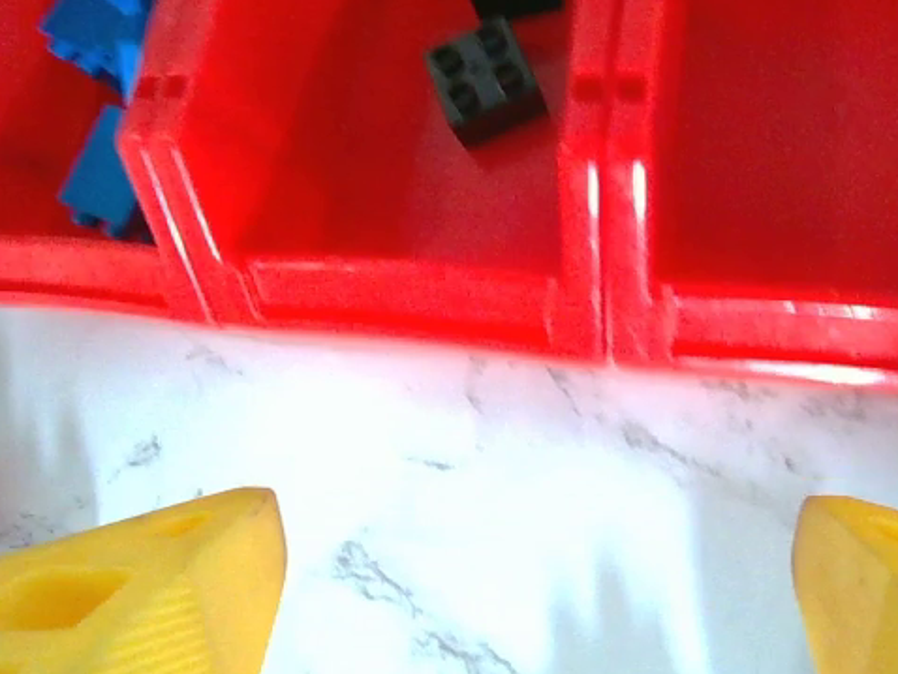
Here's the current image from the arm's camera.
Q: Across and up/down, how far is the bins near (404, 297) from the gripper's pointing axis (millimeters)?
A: 38mm to the left; 28mm down
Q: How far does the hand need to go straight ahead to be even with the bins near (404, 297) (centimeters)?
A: roughly 11.2cm
